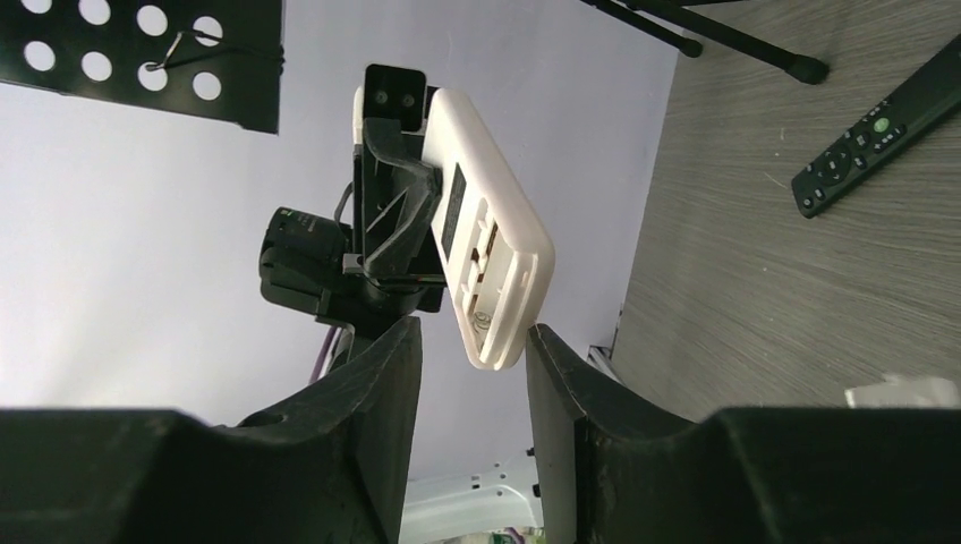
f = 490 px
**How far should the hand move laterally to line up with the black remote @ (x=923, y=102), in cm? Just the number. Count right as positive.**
26.8

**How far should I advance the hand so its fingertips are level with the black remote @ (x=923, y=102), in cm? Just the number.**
18.5

